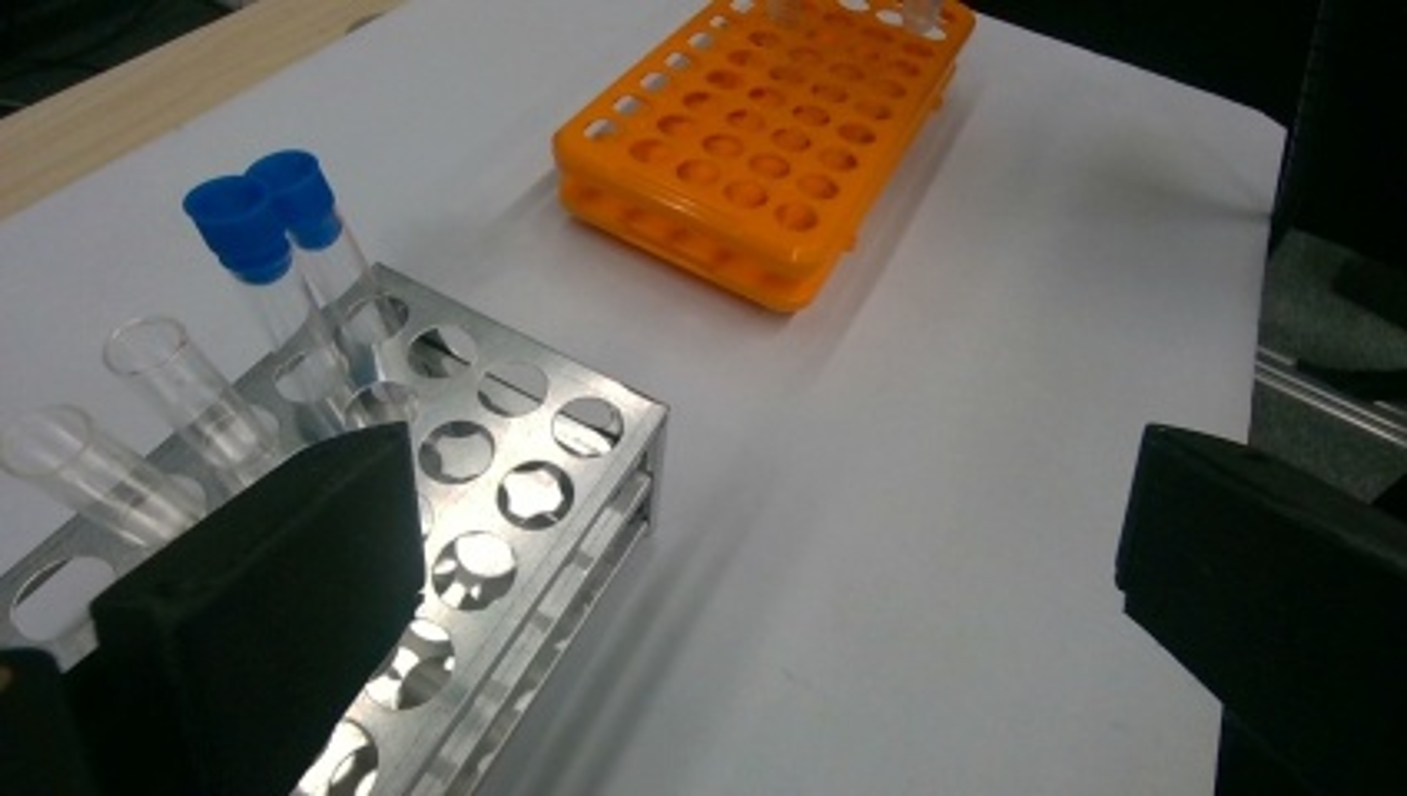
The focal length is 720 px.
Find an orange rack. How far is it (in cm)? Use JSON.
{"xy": [764, 150], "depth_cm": 30.6}
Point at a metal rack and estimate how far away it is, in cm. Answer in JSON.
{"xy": [549, 449], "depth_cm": 18.4}
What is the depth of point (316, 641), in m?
0.068
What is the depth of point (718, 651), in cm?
23.3
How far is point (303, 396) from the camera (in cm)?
18.5
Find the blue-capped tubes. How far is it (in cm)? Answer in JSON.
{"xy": [273, 227], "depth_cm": 15.3}
